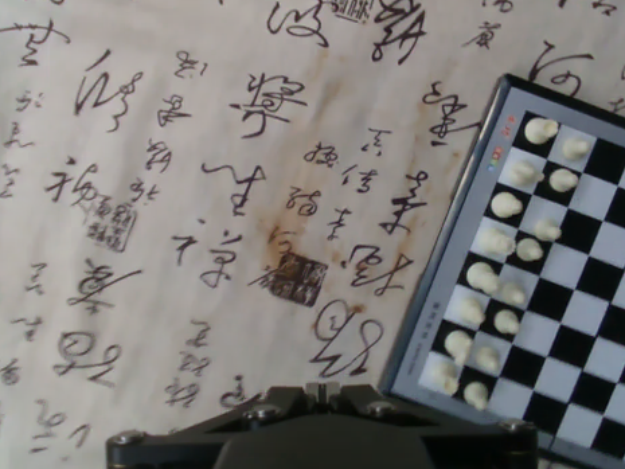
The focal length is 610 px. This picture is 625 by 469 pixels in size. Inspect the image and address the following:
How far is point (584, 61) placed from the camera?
36.4 centimetres

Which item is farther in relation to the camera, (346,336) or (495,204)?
(346,336)

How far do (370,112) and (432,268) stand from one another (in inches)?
4.06

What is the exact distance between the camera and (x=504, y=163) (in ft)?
1.175

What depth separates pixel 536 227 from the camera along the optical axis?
35.8 centimetres

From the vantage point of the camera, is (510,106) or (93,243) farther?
(93,243)

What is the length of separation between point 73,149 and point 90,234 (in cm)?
5.3

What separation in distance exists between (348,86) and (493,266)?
14.1 centimetres

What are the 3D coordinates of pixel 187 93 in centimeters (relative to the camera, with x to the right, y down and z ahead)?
(-7.7, -8.7, 37.6)

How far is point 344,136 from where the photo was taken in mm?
375

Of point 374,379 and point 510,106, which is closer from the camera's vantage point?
point 510,106

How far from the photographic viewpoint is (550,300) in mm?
365

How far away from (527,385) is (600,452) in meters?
0.062

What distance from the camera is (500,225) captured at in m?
0.362

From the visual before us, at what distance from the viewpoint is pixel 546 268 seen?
1.192ft

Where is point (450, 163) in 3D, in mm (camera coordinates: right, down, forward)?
(86, -44, 374)

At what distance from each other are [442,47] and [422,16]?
0.022 m

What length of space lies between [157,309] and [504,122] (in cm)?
24.3

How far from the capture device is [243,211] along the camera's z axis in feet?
1.254

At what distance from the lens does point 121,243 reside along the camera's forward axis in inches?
15.25

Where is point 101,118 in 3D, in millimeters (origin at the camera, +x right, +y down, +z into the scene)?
(-130, -71, 380)
